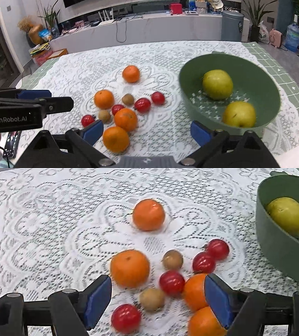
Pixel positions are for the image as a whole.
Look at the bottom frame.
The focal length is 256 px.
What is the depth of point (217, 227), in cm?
39.5
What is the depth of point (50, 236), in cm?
36.2
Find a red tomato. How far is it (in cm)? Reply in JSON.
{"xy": [125, 319], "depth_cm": 24.1}
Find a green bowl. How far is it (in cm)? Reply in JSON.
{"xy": [275, 250], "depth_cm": 29.5}
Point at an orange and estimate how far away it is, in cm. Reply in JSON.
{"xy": [130, 268], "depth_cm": 28.2}
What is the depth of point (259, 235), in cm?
32.4
